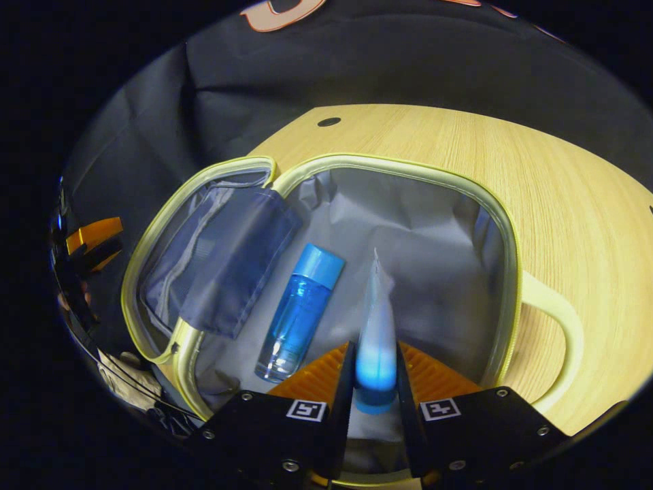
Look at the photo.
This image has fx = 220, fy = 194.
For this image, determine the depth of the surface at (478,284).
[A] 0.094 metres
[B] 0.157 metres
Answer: B
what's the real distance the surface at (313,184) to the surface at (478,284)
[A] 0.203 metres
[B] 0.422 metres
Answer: A
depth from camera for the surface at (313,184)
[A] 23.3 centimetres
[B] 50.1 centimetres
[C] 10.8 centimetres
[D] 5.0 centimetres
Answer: A
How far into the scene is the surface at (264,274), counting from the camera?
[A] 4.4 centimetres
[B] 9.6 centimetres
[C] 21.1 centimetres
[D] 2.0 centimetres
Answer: C
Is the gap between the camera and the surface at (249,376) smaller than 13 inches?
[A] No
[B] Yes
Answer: B
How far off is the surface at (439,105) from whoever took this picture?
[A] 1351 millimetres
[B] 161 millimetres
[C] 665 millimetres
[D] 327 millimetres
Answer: D
